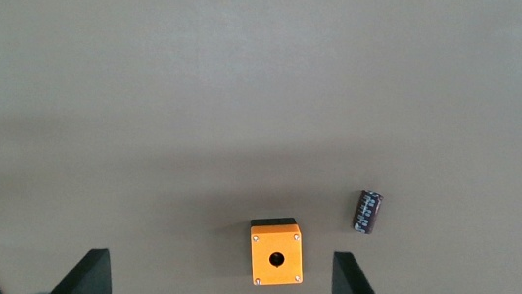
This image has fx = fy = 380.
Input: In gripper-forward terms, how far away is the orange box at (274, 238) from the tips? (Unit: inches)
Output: 14.5
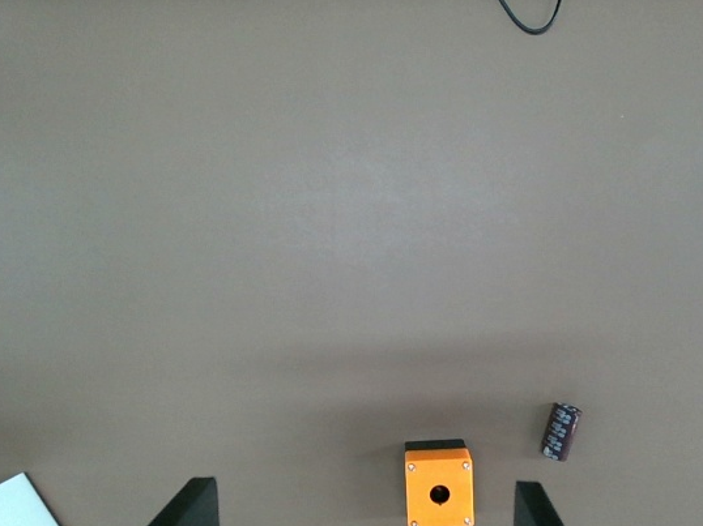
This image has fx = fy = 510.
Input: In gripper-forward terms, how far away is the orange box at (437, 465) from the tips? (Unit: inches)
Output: 14.4
